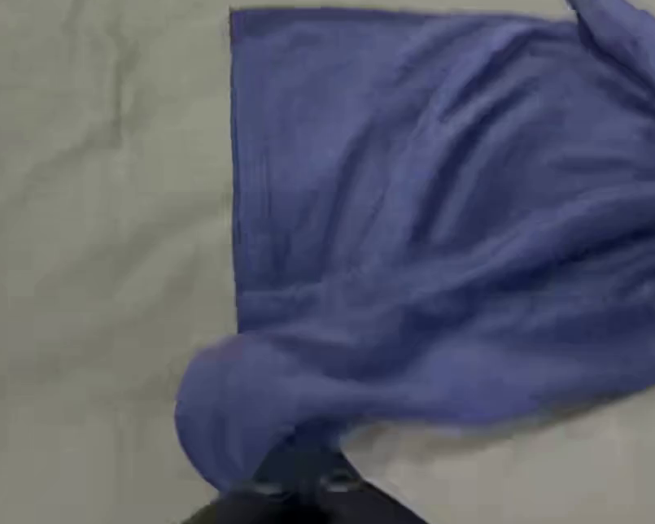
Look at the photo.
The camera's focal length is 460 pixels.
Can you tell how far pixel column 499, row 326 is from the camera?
23.3 centimeters
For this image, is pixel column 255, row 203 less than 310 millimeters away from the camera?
yes
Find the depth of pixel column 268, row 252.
23.7 centimeters
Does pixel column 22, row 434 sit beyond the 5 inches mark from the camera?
yes
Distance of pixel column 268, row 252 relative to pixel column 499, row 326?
12.7 centimeters
